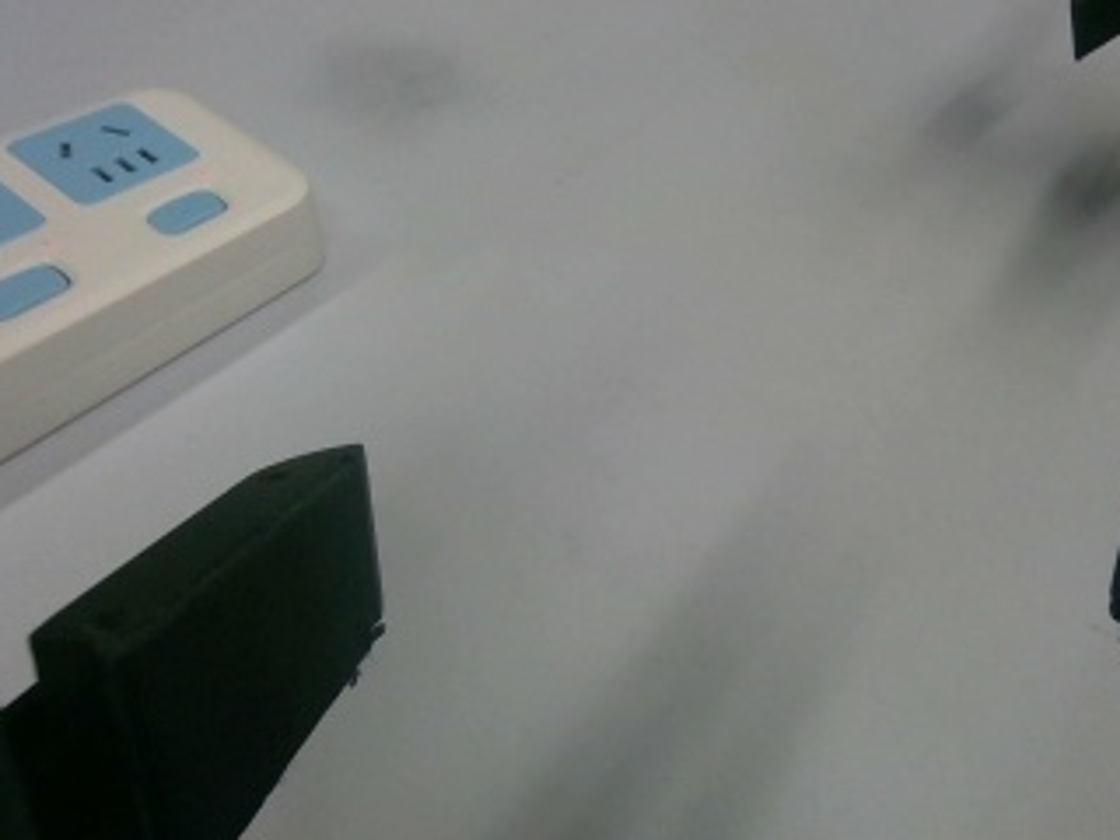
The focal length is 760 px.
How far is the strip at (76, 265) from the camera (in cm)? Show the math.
Real span: about 7.4 cm
Edges: (2, 142), (143, 376)
Apparent span = sqrt((143 - 2)^2 + (376 - 142)^2) = 273 px
Depth = focal length * real span / apparent span = 760 * 7.4 / 273 = 20.6 cm
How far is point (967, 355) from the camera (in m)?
0.271
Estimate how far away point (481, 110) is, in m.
0.300
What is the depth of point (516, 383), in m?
0.227
